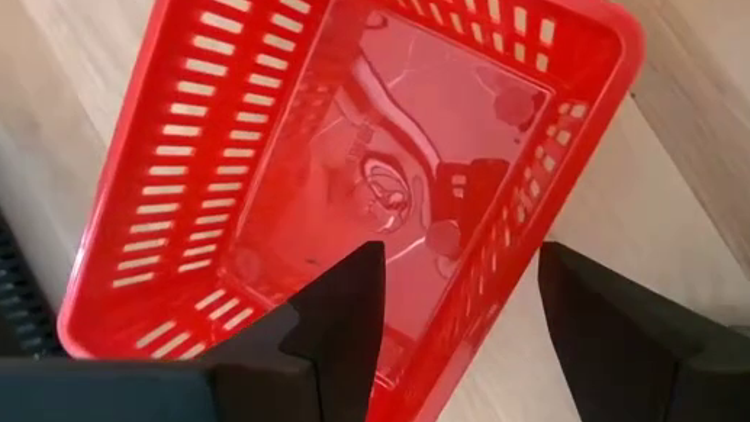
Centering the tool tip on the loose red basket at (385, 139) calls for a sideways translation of 0.9 inches left.
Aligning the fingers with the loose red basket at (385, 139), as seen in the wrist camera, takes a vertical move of 0.5 inches up.
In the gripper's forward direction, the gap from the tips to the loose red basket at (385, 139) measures 2.9 inches.
